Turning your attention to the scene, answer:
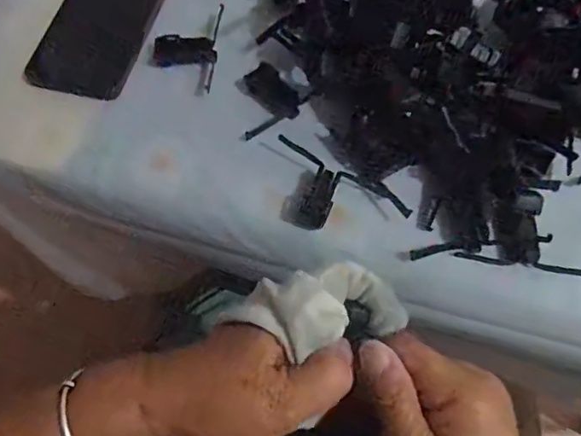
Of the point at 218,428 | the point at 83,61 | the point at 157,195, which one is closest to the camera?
the point at 218,428

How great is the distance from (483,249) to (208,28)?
0.880ft

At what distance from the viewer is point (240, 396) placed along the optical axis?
23.3cm

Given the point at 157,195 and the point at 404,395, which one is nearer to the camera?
the point at 404,395

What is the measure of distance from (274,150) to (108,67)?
0.488 ft

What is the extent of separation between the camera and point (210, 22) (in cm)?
43.6

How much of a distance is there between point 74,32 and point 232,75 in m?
0.136

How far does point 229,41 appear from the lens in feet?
1.399

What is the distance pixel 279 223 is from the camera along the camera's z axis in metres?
0.367

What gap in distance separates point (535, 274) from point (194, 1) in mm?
335

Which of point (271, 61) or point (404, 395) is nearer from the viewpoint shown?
point (404, 395)

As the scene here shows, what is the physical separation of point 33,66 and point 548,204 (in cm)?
39.1

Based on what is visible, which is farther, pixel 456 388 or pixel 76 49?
pixel 76 49

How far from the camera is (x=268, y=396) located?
234 millimetres

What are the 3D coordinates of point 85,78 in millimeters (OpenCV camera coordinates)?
(-159, -107, 403)

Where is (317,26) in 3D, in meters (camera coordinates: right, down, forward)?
(0.019, -0.143, 0.411)

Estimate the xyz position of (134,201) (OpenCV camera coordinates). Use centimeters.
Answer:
(-11.1, -1.1, 36.6)

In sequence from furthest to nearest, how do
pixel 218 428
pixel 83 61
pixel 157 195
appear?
pixel 83 61
pixel 157 195
pixel 218 428

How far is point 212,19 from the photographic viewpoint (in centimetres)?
43.8

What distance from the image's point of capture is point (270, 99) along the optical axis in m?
0.402

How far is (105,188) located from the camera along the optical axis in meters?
0.365

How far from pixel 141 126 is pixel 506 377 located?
1.170ft

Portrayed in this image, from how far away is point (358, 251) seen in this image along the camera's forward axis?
35.3cm
